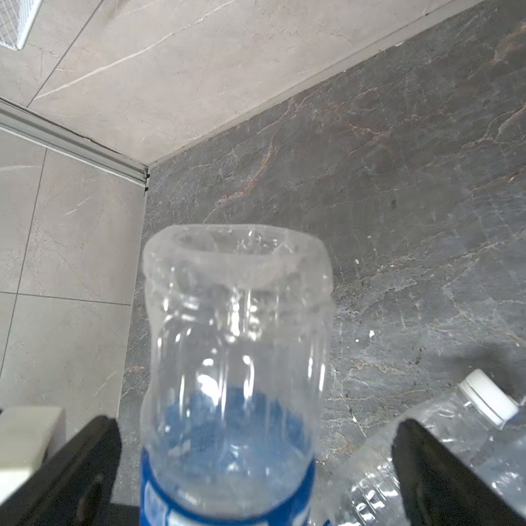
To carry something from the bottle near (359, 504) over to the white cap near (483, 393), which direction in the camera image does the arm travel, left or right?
right

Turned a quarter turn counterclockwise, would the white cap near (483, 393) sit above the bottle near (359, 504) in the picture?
yes

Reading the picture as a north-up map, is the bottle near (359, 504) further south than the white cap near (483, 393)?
yes

